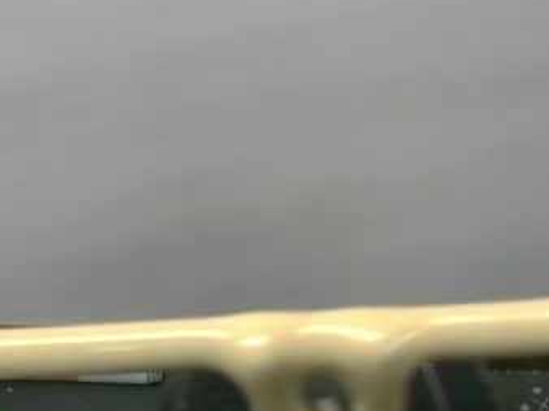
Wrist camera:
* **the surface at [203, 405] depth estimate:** 2.9 inches
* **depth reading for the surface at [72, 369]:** 3.1 inches
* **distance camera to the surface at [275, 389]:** 3.0 inches
